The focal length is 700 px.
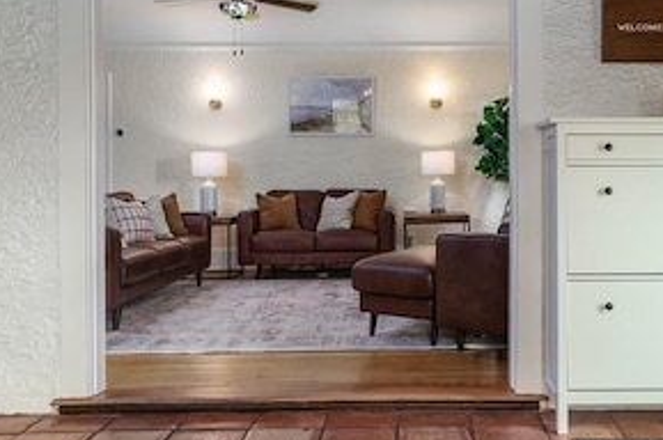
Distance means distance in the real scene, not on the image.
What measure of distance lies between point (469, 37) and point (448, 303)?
384 cm

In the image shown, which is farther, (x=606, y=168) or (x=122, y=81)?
(x=122, y=81)

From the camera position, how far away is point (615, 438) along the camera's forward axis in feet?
8.42

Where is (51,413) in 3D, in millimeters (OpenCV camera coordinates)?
(-1131, 805, 3284)

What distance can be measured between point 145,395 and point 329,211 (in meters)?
3.88

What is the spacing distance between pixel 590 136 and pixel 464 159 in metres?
4.76

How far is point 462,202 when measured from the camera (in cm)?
727

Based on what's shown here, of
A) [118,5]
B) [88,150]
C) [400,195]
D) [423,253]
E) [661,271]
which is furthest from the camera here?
[400,195]

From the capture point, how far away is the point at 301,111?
7.39m

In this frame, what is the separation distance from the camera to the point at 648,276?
8.21 feet

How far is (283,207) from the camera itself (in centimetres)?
703

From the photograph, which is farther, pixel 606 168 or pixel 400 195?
pixel 400 195

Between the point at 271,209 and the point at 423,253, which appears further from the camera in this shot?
the point at 271,209

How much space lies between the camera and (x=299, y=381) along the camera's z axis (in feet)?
11.1

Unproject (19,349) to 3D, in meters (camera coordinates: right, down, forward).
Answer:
(-1.27, 0.54, 3.30)

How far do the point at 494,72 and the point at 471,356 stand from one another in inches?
166

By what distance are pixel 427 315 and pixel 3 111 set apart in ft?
7.46

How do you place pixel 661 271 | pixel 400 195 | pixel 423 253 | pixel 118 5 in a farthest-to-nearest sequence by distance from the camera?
pixel 400 195, pixel 118 5, pixel 423 253, pixel 661 271

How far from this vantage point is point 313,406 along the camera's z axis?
3.08 m

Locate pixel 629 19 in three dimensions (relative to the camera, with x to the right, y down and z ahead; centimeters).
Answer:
(128, -86, 281)

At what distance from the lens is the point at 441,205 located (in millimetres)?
7065

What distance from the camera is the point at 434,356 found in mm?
3715

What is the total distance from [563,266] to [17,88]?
2.39 m
